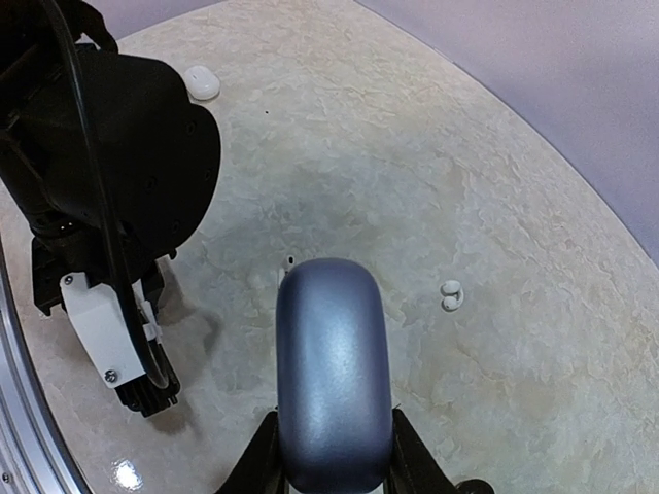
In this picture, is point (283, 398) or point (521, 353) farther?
point (521, 353)

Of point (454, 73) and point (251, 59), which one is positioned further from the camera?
point (454, 73)

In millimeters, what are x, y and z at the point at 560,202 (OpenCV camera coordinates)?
(310, -59, 403)

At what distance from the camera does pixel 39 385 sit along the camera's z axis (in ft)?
0.746

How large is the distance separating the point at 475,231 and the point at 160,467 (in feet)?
1.240

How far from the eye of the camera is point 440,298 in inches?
12.53

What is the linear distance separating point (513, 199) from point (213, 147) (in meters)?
0.375

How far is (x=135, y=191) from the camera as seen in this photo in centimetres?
9.7

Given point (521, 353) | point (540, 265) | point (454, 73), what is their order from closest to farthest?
point (521, 353)
point (540, 265)
point (454, 73)

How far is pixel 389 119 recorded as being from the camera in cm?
42.3

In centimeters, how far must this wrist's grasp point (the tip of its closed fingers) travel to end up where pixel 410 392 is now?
20.6

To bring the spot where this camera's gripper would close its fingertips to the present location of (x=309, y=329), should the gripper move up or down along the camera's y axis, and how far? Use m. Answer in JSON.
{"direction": "up", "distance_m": 0.034}

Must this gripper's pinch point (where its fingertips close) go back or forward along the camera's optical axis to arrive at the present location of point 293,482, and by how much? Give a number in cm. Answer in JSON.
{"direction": "back", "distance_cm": 2.8}

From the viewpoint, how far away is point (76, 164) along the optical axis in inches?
3.75

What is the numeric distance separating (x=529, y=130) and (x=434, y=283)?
33.1cm

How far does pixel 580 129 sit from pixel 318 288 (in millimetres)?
545

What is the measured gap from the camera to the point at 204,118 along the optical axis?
11.9cm

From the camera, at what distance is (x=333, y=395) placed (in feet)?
0.226

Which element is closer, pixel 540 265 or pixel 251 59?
pixel 540 265

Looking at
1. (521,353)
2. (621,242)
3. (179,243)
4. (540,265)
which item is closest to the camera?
(179,243)

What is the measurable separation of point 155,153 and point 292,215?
0.240 meters

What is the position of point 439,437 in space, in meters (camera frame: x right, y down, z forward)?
(0.092, 0.163, 0.258)

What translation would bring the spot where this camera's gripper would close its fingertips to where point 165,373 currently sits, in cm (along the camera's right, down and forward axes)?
(-9.0, 1.6, 7.3)

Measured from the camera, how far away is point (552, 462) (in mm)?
250

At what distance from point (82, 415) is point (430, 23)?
73.5 centimetres

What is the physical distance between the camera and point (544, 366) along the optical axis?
0.296m

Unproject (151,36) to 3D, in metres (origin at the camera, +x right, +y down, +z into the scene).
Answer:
(-0.307, -0.359, 0.475)
